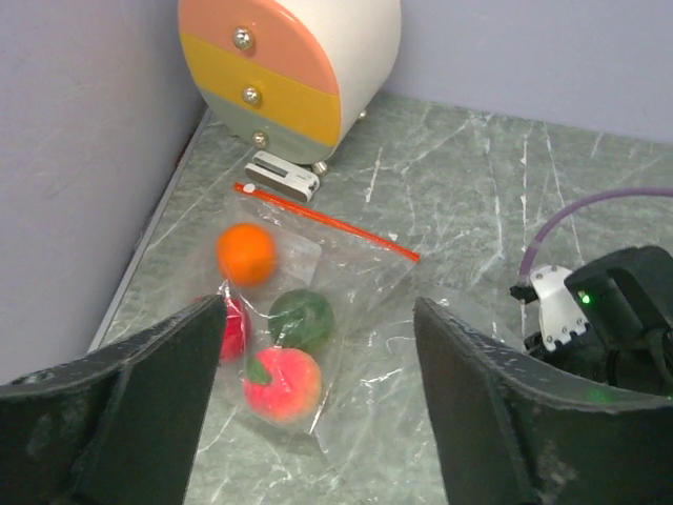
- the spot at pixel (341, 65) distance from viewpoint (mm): 432
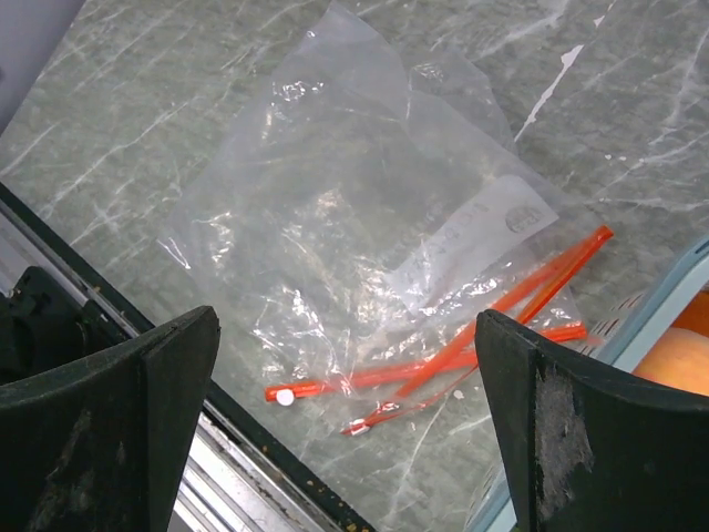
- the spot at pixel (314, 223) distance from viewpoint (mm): 404
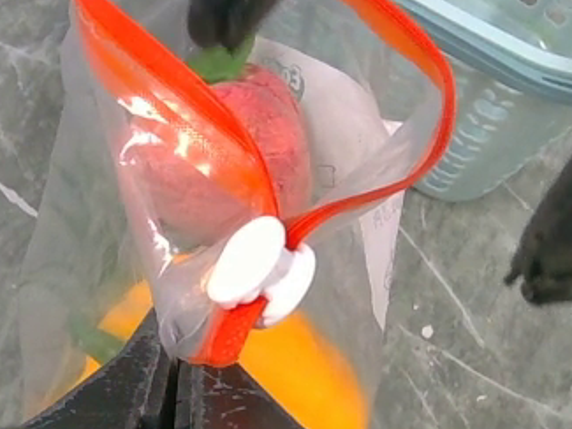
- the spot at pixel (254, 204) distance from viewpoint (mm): 114
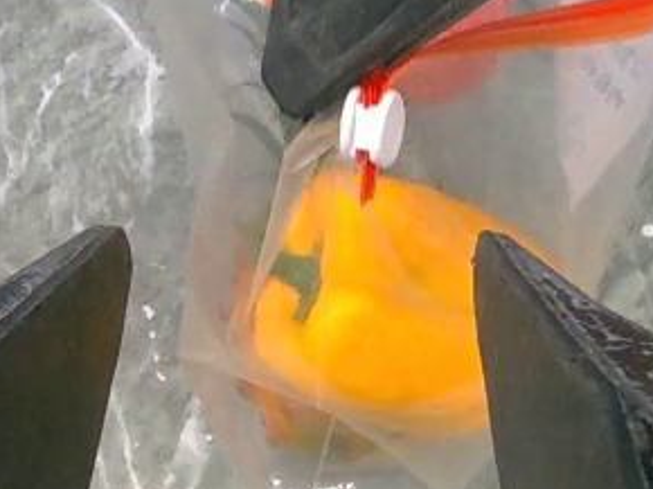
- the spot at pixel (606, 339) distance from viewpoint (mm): 101
